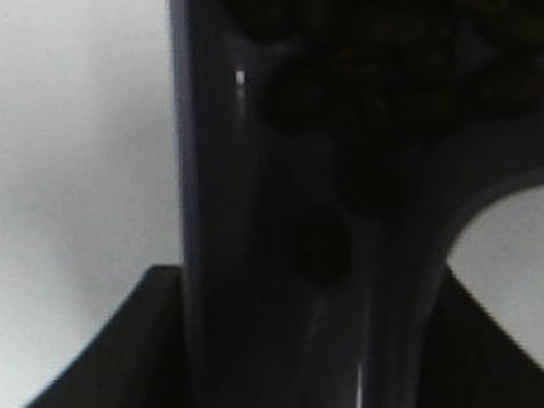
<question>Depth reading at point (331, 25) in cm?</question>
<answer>Roughly 12.0cm.</answer>
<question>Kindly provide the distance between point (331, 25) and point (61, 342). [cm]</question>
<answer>Roughly 7.7cm.</answer>
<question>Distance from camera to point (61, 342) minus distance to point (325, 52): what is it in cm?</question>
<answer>Roughly 3.4cm.</answer>
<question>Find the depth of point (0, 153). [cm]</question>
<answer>Roughly 14.1cm.</answer>
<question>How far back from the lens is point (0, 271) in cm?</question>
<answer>Roughly 15.1cm.</answer>
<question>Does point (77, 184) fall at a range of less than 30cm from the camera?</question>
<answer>Yes.</answer>
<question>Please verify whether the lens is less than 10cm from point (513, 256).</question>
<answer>No.</answer>
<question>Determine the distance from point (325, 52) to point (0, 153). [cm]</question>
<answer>Roughly 5.7cm.</answer>
